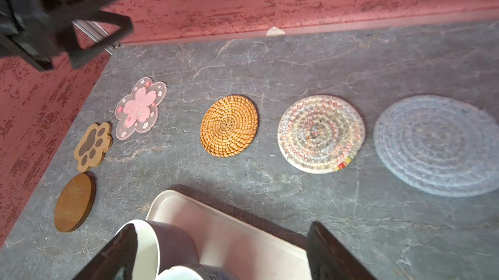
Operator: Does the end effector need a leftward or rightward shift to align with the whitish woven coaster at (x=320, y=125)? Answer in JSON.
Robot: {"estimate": "right"}
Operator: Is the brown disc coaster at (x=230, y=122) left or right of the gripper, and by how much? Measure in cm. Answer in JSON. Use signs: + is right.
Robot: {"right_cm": 2.3}
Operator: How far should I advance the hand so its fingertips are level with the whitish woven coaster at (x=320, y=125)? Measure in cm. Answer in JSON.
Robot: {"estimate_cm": 19.4}
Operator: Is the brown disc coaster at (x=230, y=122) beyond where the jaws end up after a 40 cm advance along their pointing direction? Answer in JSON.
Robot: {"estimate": false}
